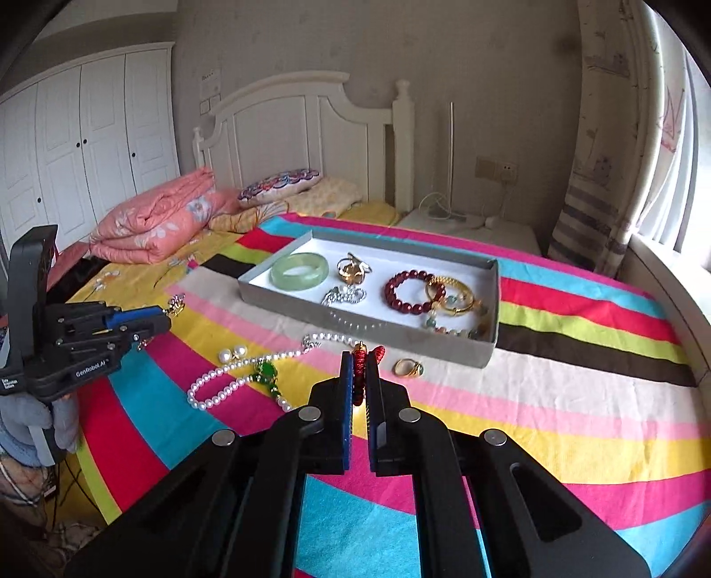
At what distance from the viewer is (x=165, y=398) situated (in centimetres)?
20.3

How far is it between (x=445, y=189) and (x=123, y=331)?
3.806 feet

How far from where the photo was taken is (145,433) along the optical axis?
0.547 feet

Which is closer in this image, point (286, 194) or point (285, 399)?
point (285, 399)

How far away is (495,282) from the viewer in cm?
30.0

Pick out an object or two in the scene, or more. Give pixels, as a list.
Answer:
- red cord bracelet [364,356]

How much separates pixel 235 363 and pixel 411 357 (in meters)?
0.166

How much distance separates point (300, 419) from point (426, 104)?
1.196 meters

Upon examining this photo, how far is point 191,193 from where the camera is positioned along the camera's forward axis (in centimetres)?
101.5

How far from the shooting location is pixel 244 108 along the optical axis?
1.210 m

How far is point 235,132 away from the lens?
4.374 ft

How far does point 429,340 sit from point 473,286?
0.464 feet

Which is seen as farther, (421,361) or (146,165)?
(146,165)

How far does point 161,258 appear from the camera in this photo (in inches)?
34.52

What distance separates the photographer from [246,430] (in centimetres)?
18.4

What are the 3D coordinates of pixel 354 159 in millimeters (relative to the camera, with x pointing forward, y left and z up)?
(1133, 15, 610)

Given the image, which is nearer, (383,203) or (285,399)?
(285,399)

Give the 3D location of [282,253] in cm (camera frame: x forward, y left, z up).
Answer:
(38.2, 10.8, 5.9)
